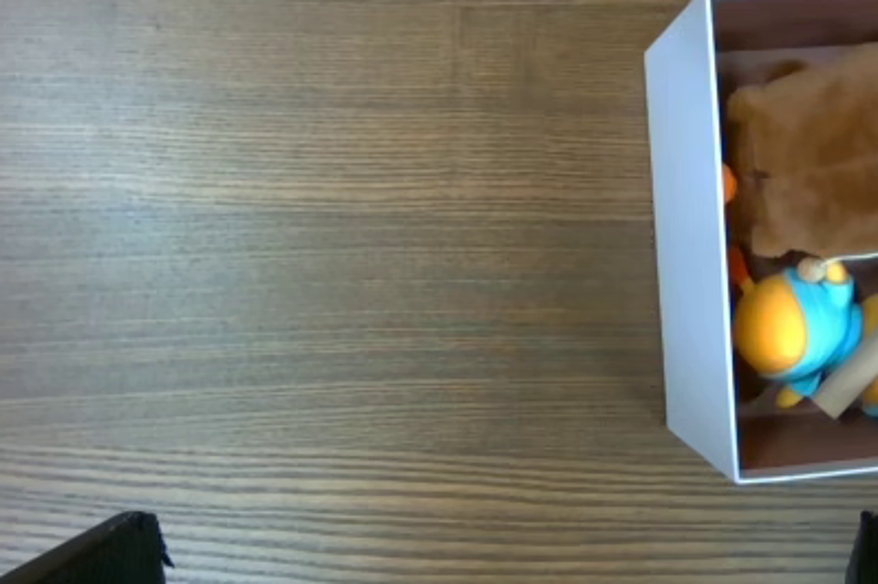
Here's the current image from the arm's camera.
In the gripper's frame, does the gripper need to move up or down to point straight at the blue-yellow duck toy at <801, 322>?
down

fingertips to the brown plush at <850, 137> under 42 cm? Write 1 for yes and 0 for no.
1

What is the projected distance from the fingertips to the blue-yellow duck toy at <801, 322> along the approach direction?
20.7 cm

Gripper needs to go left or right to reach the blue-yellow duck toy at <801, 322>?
right

